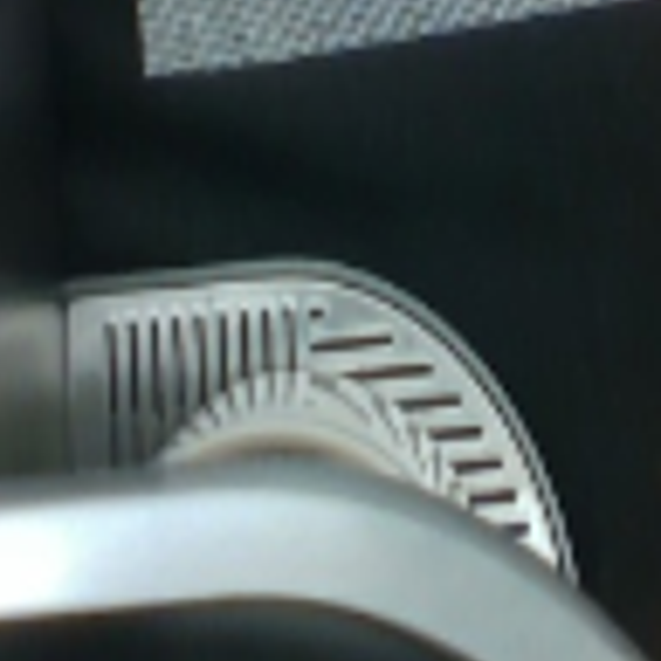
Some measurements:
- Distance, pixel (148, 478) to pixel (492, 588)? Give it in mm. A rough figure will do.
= 33
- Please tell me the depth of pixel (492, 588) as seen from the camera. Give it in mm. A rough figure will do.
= 158
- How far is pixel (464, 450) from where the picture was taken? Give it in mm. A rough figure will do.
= 425
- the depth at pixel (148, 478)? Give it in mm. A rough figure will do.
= 161
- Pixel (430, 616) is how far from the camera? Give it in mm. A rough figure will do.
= 158
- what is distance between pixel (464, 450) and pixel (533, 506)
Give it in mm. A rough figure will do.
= 20
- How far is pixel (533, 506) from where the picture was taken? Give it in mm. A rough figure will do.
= 426
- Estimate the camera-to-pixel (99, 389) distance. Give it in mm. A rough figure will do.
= 431
